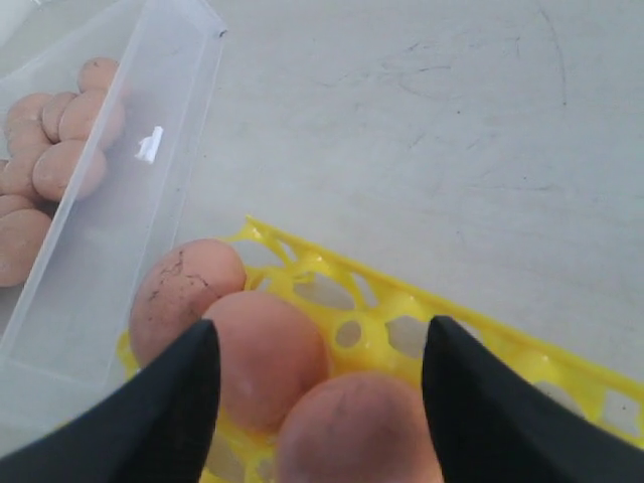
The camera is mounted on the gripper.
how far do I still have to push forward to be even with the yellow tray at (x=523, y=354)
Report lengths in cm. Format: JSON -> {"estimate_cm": 4.2}
